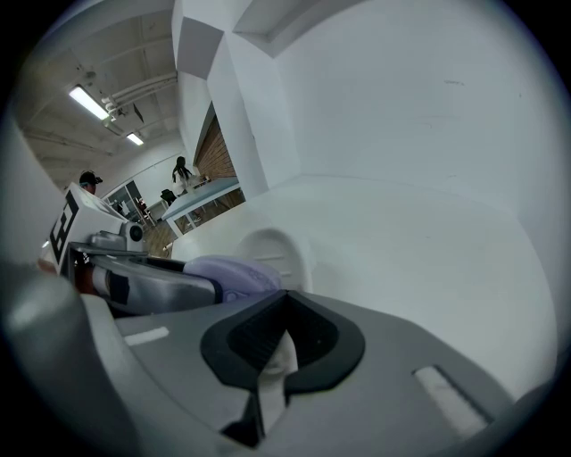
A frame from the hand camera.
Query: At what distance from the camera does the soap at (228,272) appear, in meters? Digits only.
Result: 0.090
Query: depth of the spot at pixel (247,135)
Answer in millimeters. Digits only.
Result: 468
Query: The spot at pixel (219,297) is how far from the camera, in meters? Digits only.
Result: 0.083
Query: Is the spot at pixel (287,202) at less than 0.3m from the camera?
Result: no
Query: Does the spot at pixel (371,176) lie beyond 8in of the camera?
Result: yes
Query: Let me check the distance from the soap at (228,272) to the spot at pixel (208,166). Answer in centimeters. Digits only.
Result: 303.6
